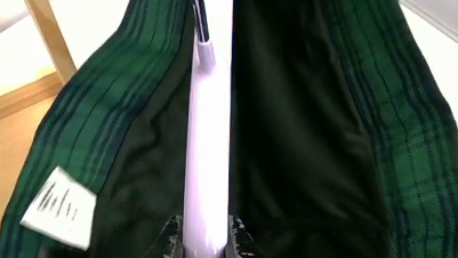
[request] Poking the plaid cloth @ x=403, y=109 so it moves toward the image's vertical centre line: right or left side?
[reply] Right
[request] Would the test x > width / 2 evaluate to true for the white label @ x=61, y=211?
[reply] No
